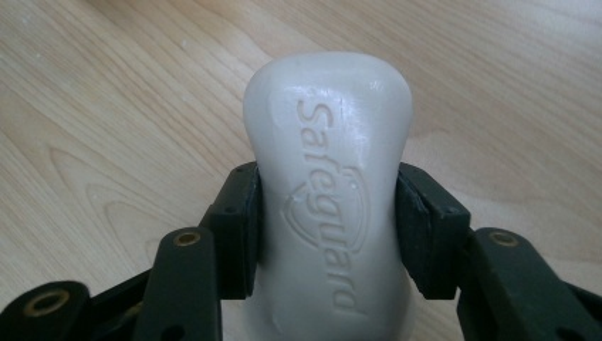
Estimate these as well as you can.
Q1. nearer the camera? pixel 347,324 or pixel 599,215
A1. Pixel 347,324

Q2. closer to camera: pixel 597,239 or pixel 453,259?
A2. Pixel 453,259

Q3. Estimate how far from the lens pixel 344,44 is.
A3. 16 cm

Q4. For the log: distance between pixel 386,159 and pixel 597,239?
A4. 12 cm

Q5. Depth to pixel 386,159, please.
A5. 7 cm

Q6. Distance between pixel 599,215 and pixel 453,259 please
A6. 11 cm

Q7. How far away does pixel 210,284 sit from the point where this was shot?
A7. 5 cm

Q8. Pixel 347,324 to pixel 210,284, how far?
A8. 4 cm

